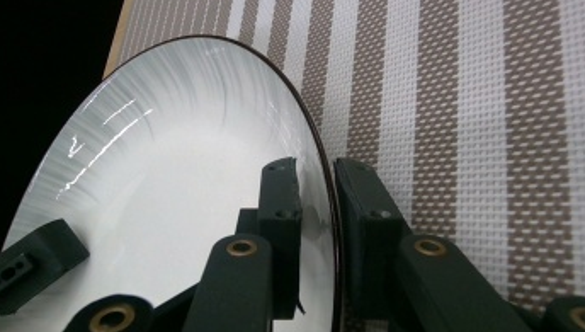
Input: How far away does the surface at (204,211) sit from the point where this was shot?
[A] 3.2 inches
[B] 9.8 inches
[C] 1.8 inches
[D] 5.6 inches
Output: D
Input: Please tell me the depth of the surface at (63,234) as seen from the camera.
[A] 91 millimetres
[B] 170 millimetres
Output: B
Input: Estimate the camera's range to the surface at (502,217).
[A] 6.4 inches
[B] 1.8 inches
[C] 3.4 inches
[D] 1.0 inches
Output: C
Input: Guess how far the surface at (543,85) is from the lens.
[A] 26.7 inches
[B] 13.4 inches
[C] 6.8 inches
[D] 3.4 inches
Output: D
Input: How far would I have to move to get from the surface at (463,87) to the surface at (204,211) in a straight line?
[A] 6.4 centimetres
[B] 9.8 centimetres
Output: B
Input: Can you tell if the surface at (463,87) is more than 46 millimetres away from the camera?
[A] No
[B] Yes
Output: B
